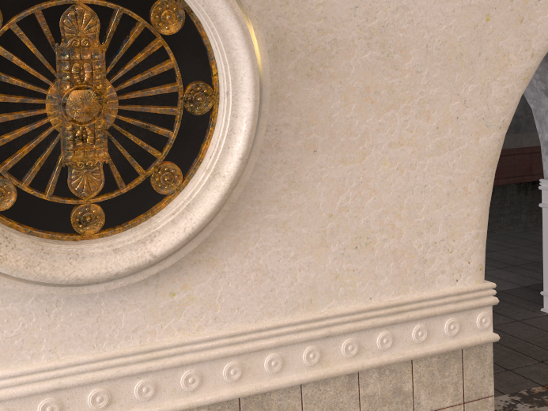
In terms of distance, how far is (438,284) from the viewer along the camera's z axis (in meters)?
2.92

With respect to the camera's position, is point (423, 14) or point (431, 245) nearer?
point (423, 14)

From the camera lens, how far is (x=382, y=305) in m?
2.80

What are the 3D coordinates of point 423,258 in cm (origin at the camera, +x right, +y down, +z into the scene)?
(61, 22, 286)

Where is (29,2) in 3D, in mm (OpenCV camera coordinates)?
(-835, -693, 2367)

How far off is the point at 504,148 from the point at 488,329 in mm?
10790

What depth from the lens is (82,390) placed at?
2403 mm

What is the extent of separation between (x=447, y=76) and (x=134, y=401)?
1.65 meters

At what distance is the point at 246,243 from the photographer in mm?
2547

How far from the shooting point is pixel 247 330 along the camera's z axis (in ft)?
8.51

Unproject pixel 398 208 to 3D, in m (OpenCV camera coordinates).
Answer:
(0.49, 0.01, 2.76)

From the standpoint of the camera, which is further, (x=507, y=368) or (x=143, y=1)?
(x=507, y=368)

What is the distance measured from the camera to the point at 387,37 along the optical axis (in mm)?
2471

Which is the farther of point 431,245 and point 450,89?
point 431,245

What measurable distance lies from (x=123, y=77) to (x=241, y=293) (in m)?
0.92

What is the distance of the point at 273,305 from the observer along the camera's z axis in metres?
2.64

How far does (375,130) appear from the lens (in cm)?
262

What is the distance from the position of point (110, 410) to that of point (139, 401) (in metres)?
0.10

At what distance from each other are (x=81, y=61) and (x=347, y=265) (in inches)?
49.9

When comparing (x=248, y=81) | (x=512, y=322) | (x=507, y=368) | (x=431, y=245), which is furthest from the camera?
(x=512, y=322)

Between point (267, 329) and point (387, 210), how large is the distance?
652mm

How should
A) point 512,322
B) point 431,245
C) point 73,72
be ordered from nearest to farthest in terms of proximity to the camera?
point 73,72, point 431,245, point 512,322

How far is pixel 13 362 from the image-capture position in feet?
7.59
